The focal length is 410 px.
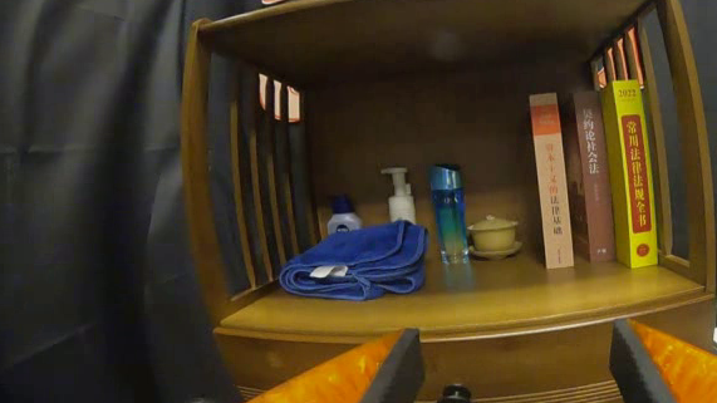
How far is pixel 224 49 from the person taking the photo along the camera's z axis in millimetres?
532

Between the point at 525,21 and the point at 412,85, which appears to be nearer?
the point at 525,21

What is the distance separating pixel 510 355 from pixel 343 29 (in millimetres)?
487

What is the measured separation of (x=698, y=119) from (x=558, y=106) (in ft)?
0.789

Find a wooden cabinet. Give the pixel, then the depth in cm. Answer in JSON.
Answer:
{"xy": [471, 330], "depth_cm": 38.8}

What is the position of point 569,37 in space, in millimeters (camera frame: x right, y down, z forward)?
(300, -287, 510)

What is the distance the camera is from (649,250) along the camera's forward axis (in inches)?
17.00

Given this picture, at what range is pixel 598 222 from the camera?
20.22 inches

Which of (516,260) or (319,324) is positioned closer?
(319,324)

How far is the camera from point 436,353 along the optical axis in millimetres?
392

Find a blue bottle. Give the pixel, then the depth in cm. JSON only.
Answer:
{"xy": [448, 212], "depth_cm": 70.4}

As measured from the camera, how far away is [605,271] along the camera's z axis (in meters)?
0.460

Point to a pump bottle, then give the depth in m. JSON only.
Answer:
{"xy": [402, 197], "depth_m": 0.741}

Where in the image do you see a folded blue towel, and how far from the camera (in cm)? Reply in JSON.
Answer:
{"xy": [358, 260], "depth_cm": 56.0}

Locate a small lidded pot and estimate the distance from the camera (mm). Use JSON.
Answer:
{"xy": [491, 235], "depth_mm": 650}

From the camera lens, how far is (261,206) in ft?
2.074

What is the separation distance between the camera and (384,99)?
2.575 feet

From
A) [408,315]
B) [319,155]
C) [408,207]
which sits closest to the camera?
[408,315]

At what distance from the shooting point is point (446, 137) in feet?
2.467

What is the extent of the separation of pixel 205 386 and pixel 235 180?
3.086 feet

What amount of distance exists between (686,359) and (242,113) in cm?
62.2

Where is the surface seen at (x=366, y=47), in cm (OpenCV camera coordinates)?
(-0.2, -25.9, 57.6)
